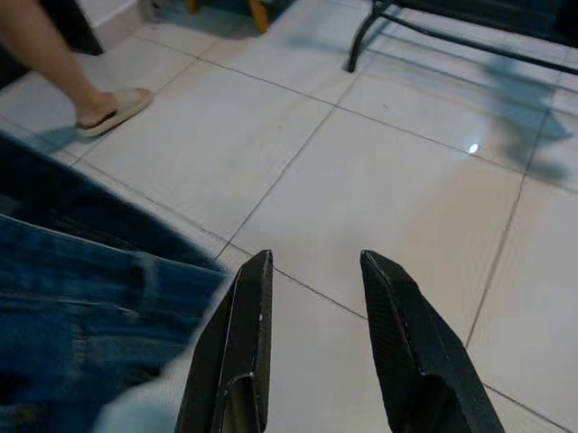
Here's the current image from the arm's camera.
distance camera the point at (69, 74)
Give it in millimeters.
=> approximately 942 millimeters
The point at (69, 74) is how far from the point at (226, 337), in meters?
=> approximately 1.091 meters
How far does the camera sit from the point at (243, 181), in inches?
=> approximately 37.8 inches
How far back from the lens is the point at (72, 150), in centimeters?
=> approximately 105.8 centimeters
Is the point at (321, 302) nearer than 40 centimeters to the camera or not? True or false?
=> false
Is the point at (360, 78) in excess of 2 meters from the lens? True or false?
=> false
